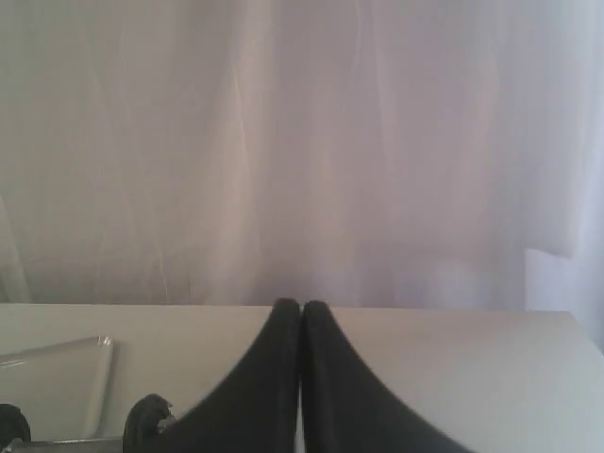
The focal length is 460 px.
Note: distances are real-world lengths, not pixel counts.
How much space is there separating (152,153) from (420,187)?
0.45 meters

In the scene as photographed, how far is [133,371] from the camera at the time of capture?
0.68 metres

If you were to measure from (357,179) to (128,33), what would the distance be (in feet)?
1.38

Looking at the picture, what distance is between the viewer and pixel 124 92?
75.9cm

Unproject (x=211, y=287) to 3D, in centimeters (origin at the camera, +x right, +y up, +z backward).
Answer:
(-16.5, -15.0, -86.2)

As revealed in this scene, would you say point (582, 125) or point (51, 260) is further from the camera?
point (51, 260)

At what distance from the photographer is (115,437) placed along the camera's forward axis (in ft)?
1.66

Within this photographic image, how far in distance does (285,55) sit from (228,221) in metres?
0.30

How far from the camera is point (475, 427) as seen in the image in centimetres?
50.4

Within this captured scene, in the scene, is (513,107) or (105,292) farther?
(105,292)

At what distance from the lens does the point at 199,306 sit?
2.803 feet

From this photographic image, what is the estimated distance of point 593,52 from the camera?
631mm

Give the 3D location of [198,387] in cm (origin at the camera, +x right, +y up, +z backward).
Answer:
(-13.6, -24.1, -62.3)

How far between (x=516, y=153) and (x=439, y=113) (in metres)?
0.13

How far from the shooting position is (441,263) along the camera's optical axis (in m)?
0.77

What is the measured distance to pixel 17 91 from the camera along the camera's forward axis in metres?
0.79

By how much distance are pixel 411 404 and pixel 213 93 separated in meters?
0.52

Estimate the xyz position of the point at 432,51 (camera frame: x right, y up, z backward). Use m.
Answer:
(0.186, 0.218, -0.659)

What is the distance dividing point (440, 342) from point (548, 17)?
18.31 inches

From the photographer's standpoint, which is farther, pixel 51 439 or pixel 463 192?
pixel 463 192

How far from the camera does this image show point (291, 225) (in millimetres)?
795
